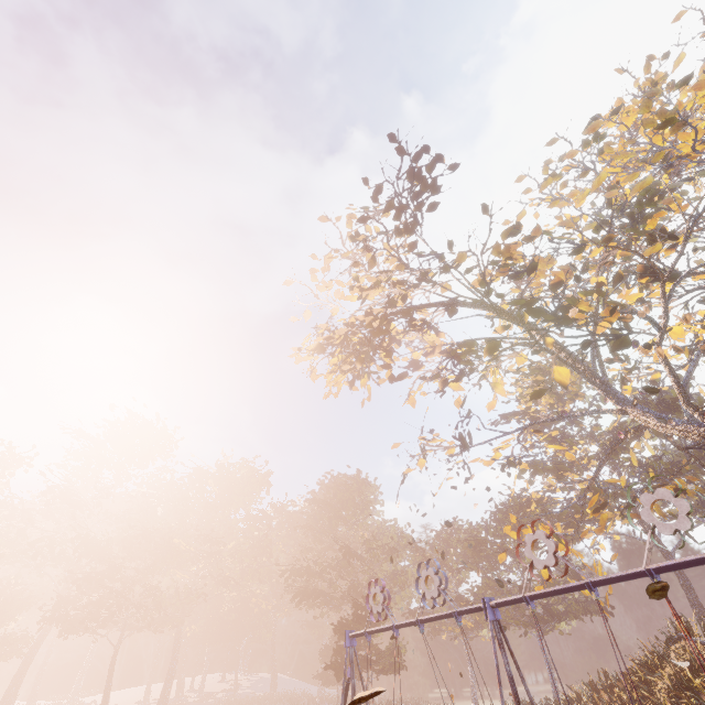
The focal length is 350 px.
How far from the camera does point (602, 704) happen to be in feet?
60.7

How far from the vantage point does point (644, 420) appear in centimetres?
1590

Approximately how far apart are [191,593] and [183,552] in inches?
208

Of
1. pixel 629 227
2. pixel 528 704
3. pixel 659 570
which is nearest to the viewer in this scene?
pixel 659 570

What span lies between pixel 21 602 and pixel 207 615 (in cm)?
3222

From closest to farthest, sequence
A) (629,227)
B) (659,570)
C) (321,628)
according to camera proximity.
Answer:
(659,570) < (629,227) < (321,628)

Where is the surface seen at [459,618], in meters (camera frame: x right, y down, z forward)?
(2.63, 6.51, 8.62)

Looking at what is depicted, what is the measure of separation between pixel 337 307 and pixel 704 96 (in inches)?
1025

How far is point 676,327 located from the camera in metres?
18.4

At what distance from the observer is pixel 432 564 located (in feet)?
159

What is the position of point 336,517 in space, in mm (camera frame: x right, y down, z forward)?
(-2291, 23622, 50562)

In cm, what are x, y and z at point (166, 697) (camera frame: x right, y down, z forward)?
(-2524, 4696, 4794)

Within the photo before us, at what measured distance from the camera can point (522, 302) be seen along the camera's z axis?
13.7m

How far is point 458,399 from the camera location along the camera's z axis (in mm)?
23625

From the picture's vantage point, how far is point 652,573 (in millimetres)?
5926

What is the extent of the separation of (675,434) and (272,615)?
3048 inches

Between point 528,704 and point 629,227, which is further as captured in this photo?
point 528,704

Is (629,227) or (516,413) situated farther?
(516,413)

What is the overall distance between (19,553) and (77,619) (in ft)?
40.8

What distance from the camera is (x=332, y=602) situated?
4428 cm

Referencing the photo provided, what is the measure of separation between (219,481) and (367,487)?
27.0m

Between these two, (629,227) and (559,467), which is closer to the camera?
(629,227)

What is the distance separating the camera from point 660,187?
2177 cm
